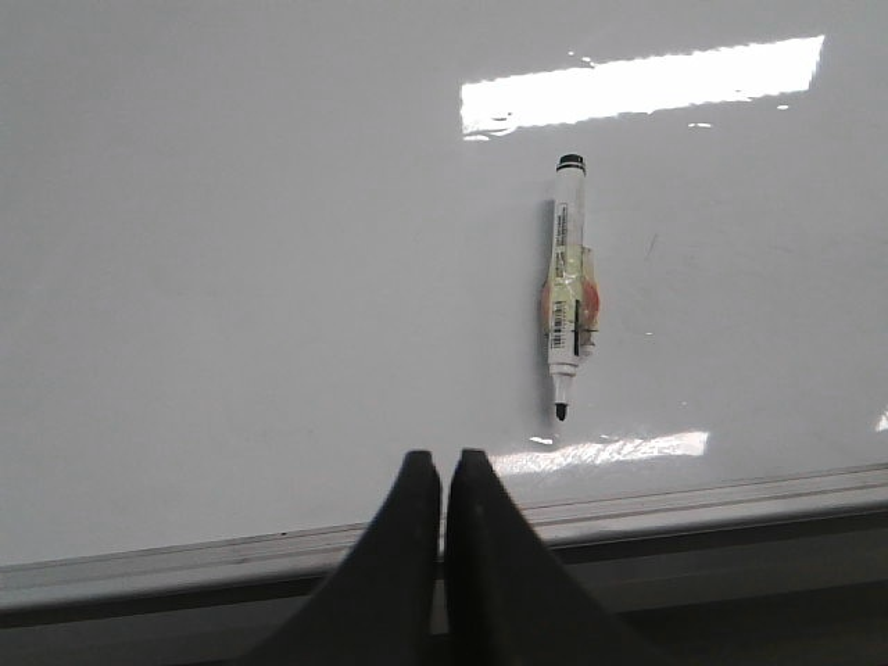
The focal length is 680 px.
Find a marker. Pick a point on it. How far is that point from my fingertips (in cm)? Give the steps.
Where the fingertips would meet: pixel (442, 499), depth ≈ 11.6 cm
Marker: pixel (569, 292), depth ≈ 33.2 cm
Ahead = object depth − fingertip depth = 33.2 − 11.6 = 21.6 cm
Right of the fingertips ≈ 6.1 cm
Down from the fingertips ≈ -3.9 cm
Distance = √(ahead² + right² + down²) = √(21.6² + 6.1² + (-3.9)²) = 22.8 cm
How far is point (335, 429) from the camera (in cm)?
35.0
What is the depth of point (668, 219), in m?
0.377
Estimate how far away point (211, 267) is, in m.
0.381
